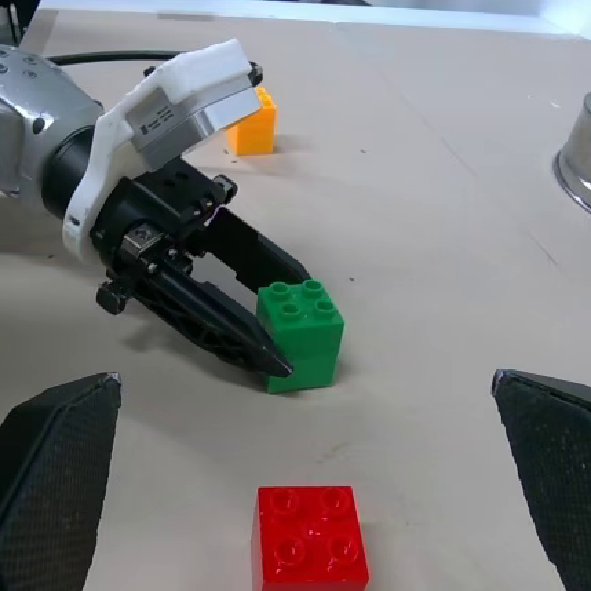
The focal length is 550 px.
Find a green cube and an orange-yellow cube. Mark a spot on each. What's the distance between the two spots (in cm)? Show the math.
Green cube: at (301, 317), depth ≈ 23.3 cm
Orange-yellow cube: at (250, 137), depth ≈ 40.4 cm
Offset across the image ≈ 13.9 cm
Depth offset = 40.4 - 23.3 = 17.1 cm
Total distance = √(offset across the image² + depth offset²) = √(13.9² + 17.1²) = 22.0 cm
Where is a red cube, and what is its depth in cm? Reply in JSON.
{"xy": [310, 577], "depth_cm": 16.0}
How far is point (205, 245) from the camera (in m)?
0.279
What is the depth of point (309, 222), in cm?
35.2
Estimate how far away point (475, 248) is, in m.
0.353
